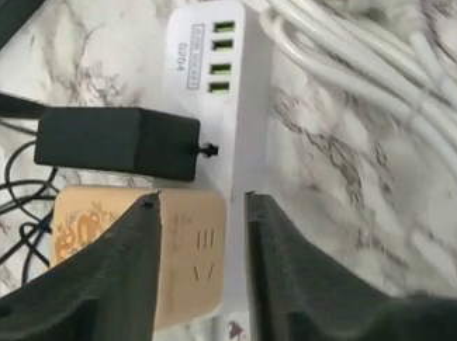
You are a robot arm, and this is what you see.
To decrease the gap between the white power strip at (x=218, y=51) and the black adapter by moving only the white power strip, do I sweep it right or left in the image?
left

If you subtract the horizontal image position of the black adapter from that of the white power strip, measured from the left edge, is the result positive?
yes

